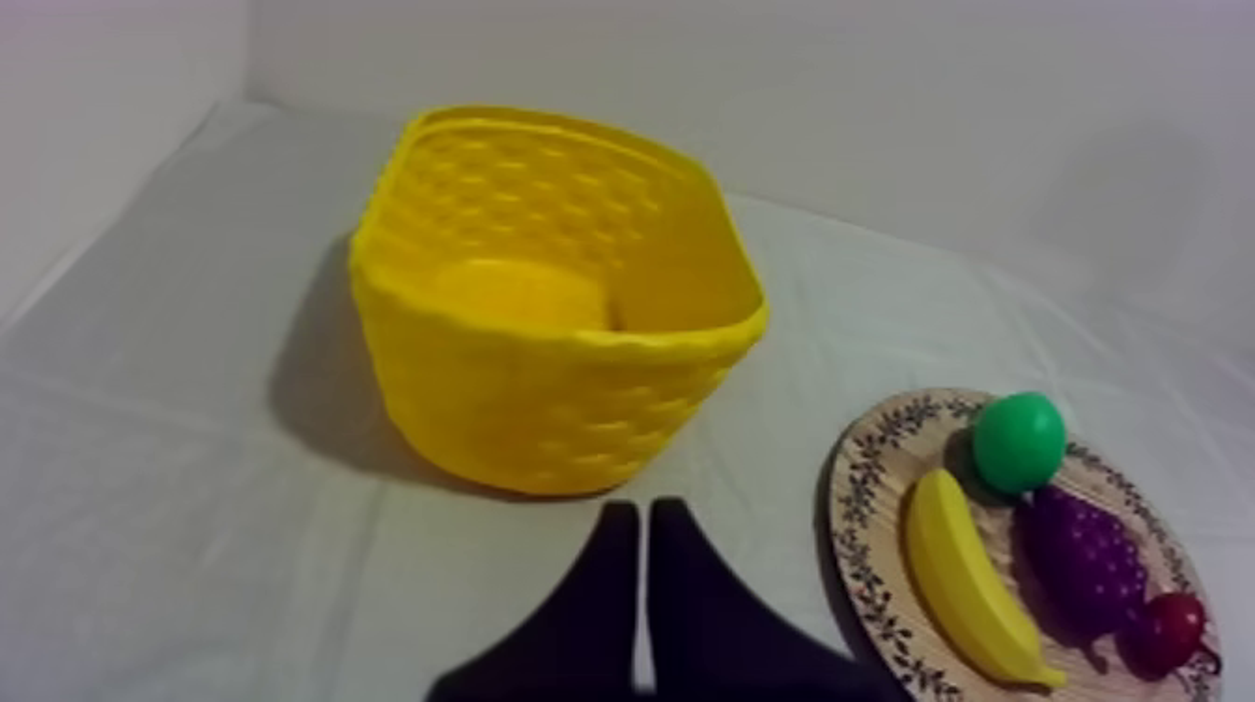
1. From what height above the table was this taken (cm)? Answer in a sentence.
The camera is at 28.0 cm.
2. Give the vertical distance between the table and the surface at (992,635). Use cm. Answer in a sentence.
Its height is 2.8 cm.
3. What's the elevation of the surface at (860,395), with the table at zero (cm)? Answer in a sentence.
It's 0.0 cm up.
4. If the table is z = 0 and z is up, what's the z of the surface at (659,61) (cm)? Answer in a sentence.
Its height is 10.8 cm.
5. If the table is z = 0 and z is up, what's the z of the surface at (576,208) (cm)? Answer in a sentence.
Its height is 5.1 cm.
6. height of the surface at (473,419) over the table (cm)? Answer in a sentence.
It's 5.7 cm up.
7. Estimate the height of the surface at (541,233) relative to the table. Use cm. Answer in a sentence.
Its height is 2.8 cm.
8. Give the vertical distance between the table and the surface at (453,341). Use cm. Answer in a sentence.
It's 10.1 cm up.
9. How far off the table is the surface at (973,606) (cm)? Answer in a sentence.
It's 3.0 cm up.
